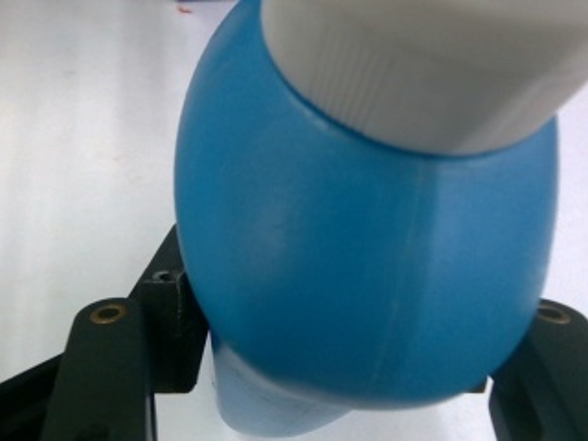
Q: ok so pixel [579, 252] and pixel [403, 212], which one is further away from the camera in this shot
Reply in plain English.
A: Out of pixel [579, 252] and pixel [403, 212], the one further from the camera is pixel [579, 252].
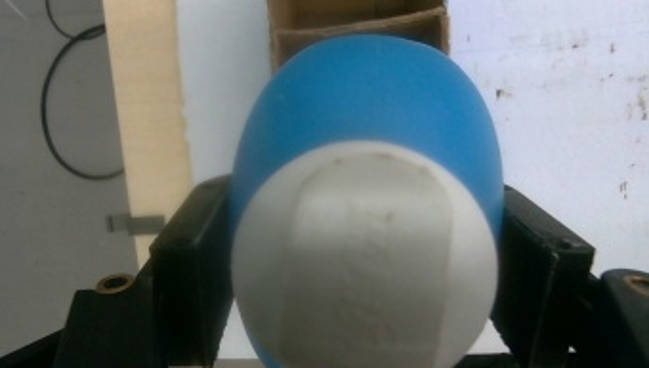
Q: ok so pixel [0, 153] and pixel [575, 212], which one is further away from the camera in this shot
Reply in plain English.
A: Out of pixel [0, 153] and pixel [575, 212], the one further from the camera is pixel [0, 153].
